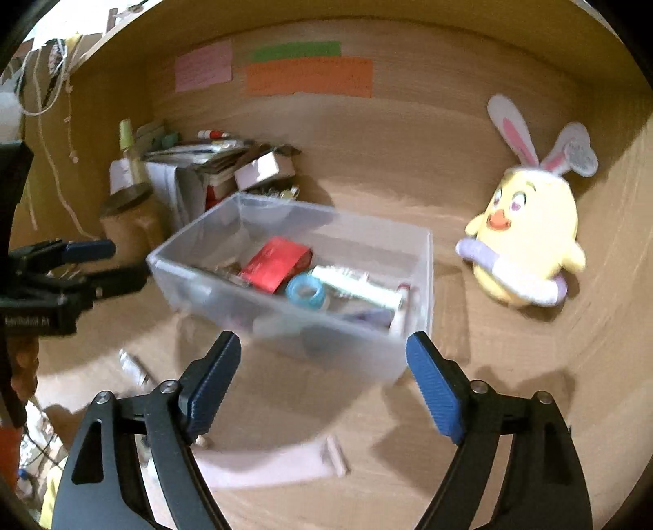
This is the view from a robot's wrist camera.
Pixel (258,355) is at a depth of 221 mm.
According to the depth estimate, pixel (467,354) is 219 mm from the camera.
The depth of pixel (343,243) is 310 mm.
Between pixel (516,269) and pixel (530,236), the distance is 41 mm.
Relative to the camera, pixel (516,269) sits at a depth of 204 mm.
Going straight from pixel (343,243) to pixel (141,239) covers 263 mm.
